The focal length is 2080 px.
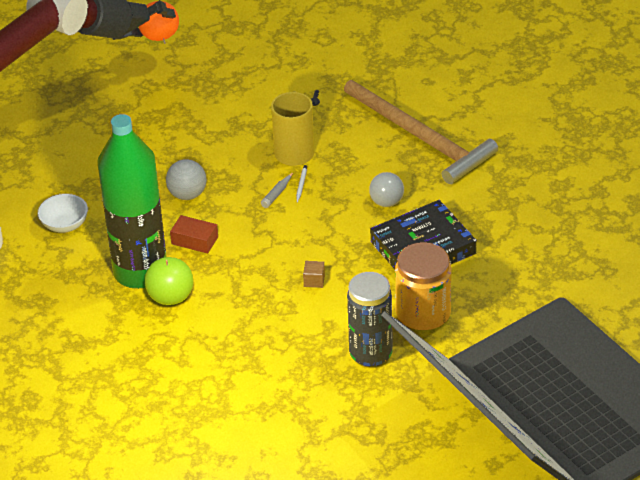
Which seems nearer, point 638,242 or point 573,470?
point 573,470

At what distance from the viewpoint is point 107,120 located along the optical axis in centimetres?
359.0

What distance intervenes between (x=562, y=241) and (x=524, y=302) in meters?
0.15

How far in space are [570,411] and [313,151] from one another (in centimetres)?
71.0

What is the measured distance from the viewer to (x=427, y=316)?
10.409ft

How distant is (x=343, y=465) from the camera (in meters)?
3.01

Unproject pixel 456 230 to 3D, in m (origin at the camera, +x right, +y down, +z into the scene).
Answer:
(0.218, -0.015, 3.314)

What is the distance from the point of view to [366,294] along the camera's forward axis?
3056 mm

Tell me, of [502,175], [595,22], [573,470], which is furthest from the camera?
[595,22]

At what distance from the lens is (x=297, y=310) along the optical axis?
3.24 metres

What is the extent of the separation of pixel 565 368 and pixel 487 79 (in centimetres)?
70.8

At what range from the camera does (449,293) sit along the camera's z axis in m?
3.17

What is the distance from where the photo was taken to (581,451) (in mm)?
2997

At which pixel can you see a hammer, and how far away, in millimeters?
[426, 134], 3500 millimeters

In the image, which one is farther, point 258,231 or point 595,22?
point 595,22

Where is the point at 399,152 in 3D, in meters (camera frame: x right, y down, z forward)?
(0.134, -0.148, 3.504)

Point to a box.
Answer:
(194, 234)

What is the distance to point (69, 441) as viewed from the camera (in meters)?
3.06

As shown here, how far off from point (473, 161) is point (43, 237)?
72.0 centimetres
